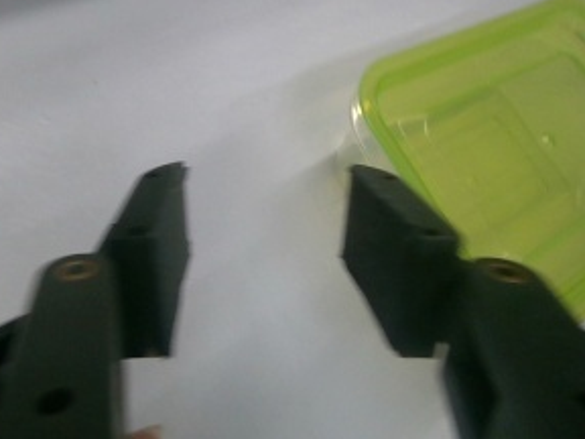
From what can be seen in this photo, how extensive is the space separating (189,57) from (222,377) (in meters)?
0.135

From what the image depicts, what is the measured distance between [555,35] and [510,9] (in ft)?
0.302

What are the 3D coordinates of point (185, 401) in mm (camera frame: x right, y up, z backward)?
(-37, -62, -148)

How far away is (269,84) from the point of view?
204mm

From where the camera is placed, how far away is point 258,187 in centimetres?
18.5

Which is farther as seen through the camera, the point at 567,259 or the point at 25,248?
the point at 567,259

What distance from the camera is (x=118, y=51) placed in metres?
0.180

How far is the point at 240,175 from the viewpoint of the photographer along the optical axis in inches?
7.22

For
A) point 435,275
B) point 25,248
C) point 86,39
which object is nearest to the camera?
point 435,275

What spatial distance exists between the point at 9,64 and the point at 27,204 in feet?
0.198

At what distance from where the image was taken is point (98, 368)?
5.4cm

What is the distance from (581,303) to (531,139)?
2.67 inches

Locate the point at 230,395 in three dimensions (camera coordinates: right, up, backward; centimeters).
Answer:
(-2.2, -6.2, -15.4)

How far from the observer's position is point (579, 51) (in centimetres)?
21.8

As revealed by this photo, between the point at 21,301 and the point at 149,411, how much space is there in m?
0.056

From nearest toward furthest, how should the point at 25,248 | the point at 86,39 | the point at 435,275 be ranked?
the point at 435,275 → the point at 25,248 → the point at 86,39

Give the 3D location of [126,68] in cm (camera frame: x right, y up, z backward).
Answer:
(-7.1, 6.5, -17.9)

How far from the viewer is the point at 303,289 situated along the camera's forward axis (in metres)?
0.178

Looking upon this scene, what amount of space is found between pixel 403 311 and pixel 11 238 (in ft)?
0.429

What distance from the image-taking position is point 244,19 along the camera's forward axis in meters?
0.211

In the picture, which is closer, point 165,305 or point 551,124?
point 165,305

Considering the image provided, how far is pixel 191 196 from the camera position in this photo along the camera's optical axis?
0.172 m
